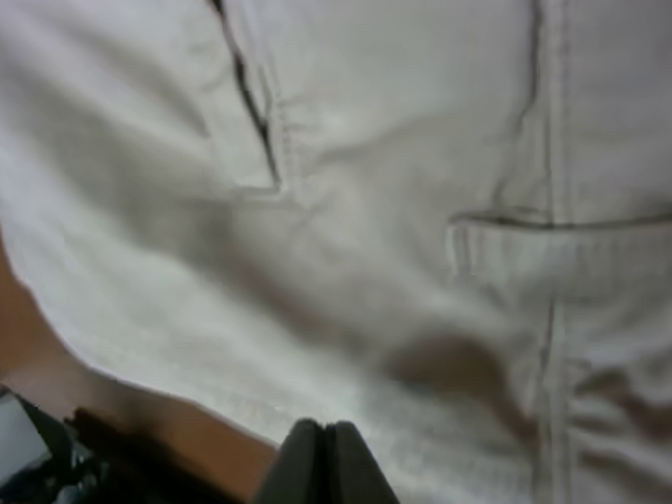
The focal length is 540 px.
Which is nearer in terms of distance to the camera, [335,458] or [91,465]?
[335,458]

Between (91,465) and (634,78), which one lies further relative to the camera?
(91,465)

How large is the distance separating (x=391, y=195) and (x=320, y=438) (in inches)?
2.01

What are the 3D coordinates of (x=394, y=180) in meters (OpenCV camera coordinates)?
(0.012, -0.015, 0.110)

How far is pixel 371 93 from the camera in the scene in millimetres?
102

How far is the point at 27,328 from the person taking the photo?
526 millimetres

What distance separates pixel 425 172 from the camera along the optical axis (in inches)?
4.12

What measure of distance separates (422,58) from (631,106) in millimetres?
34

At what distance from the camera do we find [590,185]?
8.7cm

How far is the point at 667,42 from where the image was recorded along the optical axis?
0.07m

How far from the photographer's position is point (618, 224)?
88mm

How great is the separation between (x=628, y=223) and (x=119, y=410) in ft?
1.48

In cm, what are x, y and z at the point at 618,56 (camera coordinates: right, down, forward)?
(4.0, -2.8, 7.6)

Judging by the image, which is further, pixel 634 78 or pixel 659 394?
pixel 659 394

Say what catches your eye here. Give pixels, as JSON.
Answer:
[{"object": "shorts", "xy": [462, 124]}]

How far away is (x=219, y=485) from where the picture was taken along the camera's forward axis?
0.37 meters

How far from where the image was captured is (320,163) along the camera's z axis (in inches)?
4.70
